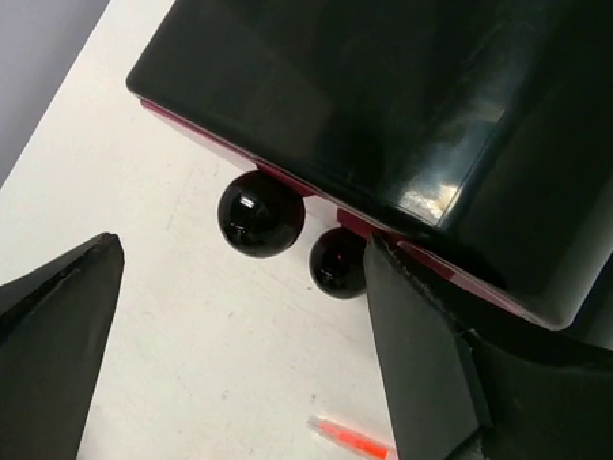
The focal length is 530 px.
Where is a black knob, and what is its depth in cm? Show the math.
Location: (260, 214)
Endpoints: (224, 193), (295, 240)
Span in the image = sqrt((295 - 224)**2 + (240 - 193)**2) = 85 px
Actual span ~ 2.9 cm
Distance from the camera = focal length * actual span / span in the image = 530 * 2.9 / 85 = 18.1 cm
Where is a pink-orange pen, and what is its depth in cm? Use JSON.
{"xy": [356, 442], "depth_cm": 28.4}
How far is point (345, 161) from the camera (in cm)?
13.1
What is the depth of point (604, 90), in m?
0.107
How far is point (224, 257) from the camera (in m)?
0.408
